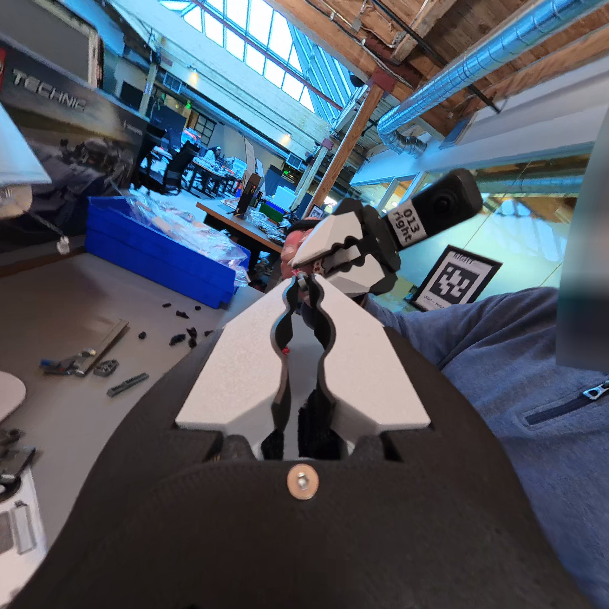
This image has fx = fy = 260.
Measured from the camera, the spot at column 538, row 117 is 7.8ft away.
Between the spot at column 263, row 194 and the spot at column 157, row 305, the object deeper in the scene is the spot at column 263, row 194.
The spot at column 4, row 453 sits 0.6ft from the camera.
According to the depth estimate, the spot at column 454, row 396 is 0.2ft from the camera.
